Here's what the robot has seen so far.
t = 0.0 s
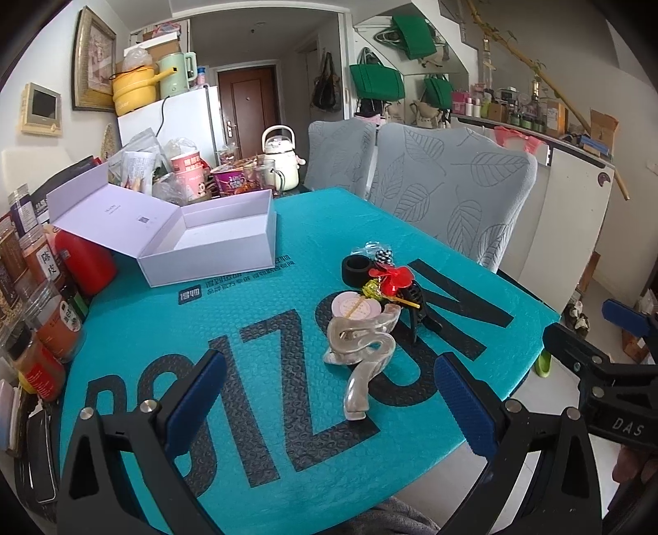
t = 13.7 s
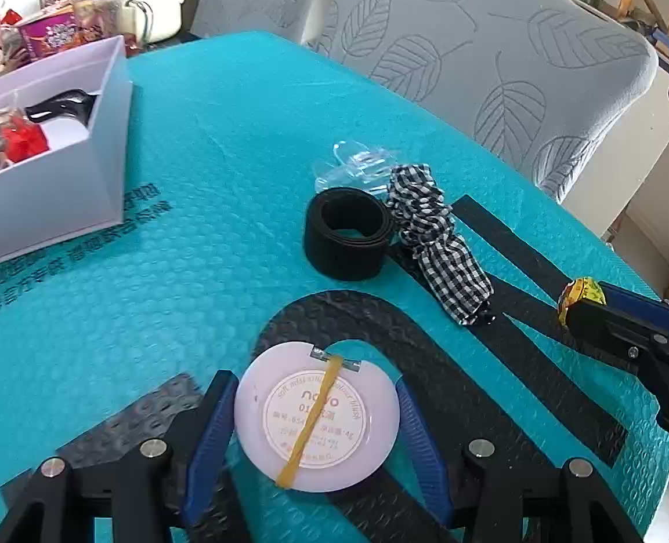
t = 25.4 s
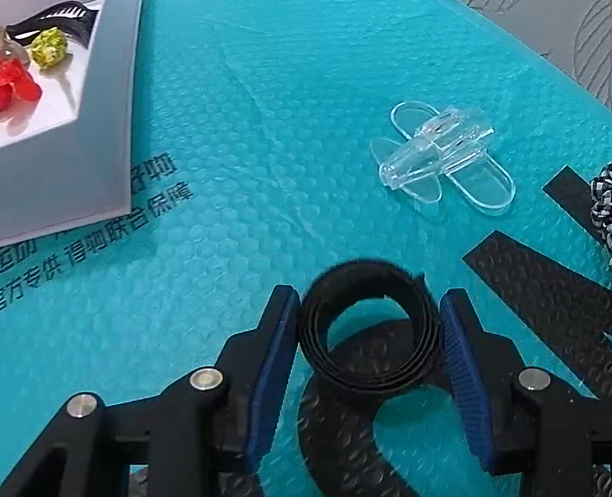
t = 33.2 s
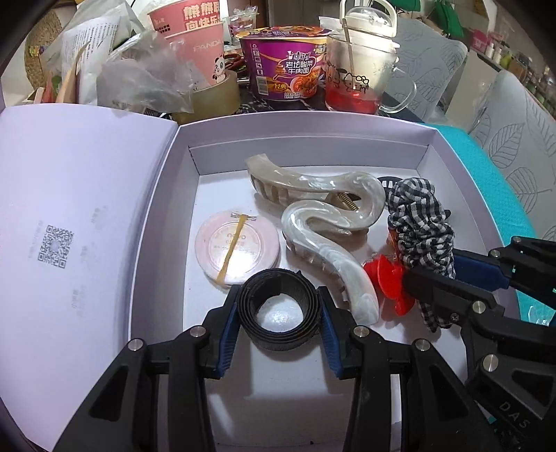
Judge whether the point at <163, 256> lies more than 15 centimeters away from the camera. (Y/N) N
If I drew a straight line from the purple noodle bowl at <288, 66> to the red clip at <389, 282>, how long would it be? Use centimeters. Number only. 26.5
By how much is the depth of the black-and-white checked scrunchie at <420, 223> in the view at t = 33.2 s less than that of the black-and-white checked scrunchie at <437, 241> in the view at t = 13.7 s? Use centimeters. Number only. 8.0
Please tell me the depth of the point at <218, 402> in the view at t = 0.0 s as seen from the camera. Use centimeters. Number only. 19.8
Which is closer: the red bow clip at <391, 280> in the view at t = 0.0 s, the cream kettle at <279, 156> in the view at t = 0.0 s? red bow clip
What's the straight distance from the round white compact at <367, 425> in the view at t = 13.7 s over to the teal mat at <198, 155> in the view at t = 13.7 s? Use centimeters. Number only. 19.5
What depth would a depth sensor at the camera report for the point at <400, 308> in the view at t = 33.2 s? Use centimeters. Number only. 10.4
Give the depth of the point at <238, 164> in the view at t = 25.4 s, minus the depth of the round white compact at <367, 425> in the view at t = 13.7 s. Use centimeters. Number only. 8.5
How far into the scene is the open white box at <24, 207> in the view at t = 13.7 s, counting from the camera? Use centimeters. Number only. 13.1
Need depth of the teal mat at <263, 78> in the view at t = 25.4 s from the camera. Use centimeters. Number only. 22.2
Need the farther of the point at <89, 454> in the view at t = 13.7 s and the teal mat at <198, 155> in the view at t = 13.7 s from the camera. teal mat at <198, 155> in the view at t = 13.7 s
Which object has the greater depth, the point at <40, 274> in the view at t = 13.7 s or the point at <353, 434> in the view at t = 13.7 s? point at <40, 274> in the view at t = 13.7 s
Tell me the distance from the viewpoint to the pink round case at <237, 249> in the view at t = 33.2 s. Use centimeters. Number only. 13.0
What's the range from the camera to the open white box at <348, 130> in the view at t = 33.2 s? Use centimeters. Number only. 14.5
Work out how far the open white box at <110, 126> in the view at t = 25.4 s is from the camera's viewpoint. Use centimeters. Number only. 17.1
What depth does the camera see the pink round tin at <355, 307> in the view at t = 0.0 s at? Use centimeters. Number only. 27.5
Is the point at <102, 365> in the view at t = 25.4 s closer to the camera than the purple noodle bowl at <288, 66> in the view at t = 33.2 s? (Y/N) Y
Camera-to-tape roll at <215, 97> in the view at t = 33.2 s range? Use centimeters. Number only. 21.7
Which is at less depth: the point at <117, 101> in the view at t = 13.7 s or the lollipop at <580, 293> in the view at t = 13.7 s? lollipop at <580, 293> in the view at t = 13.7 s
